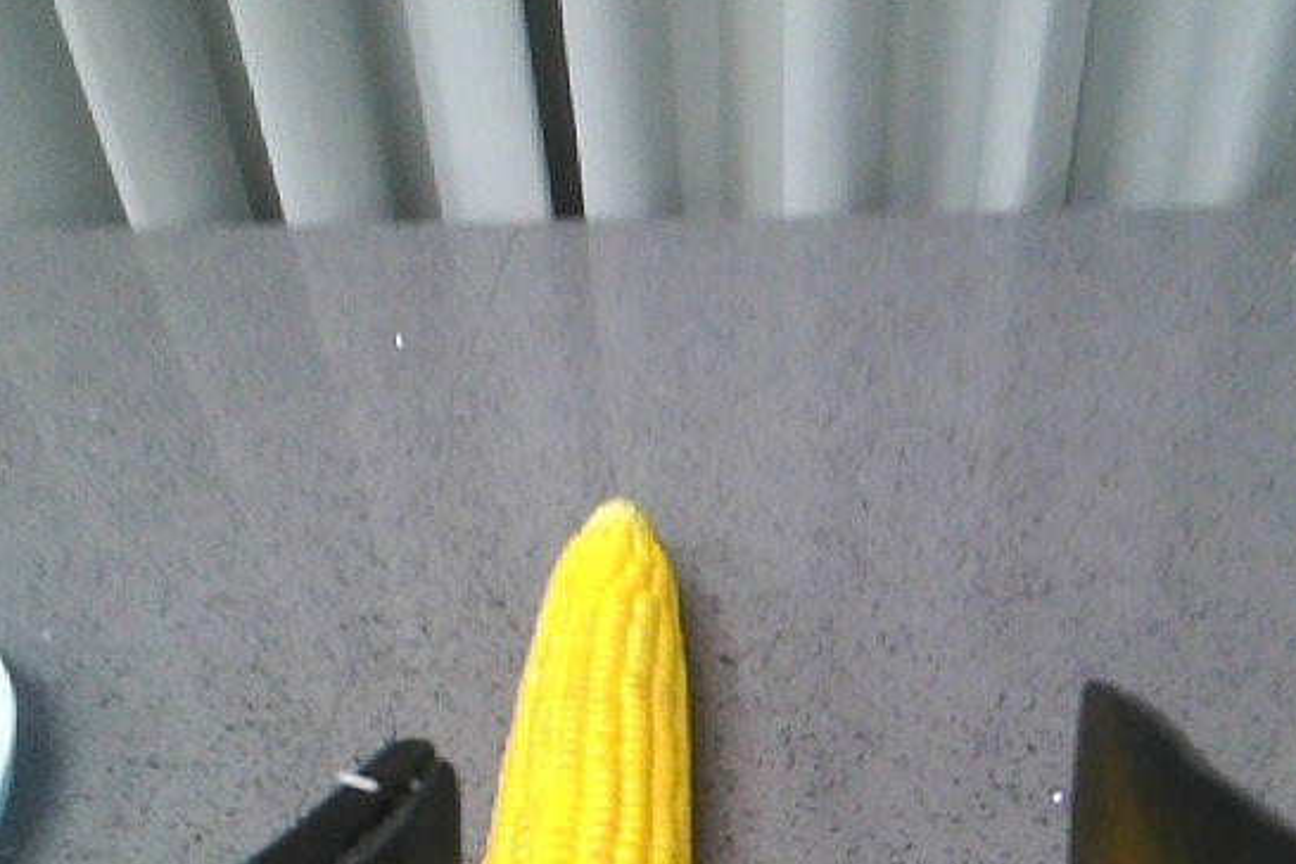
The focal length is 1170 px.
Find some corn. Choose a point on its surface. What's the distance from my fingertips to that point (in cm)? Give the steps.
Where the fingertips would meet: at (779, 815), depth ≈ 11.7 cm
Corn: at (592, 853), depth ≈ 27.5 cm
Forward = object depth - fingertip depth = 27.5 - 11.7 = 15.8 cm
Right of the fingertips ≈ -4.0 cm
Down from the fingertips ≈ 5.2 cm
Total distance = √(forward² + right² + down²) = √(15.8² + (-4.0)² + 5.2²) = 17.1 cm
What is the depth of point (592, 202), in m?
0.686
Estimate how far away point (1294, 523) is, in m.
0.437
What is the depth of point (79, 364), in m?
0.546
